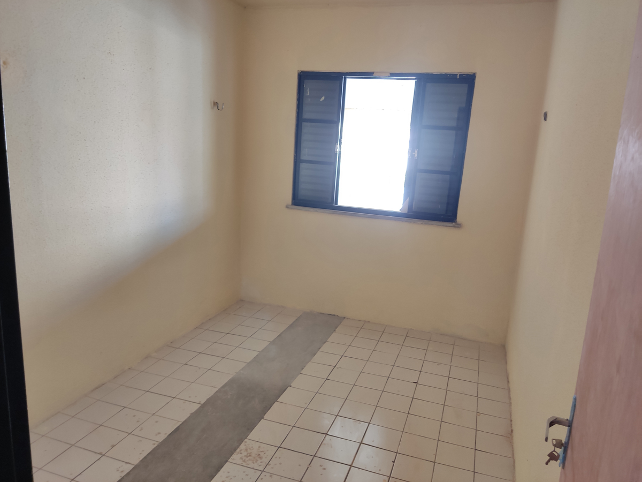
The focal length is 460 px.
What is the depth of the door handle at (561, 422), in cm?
104.0
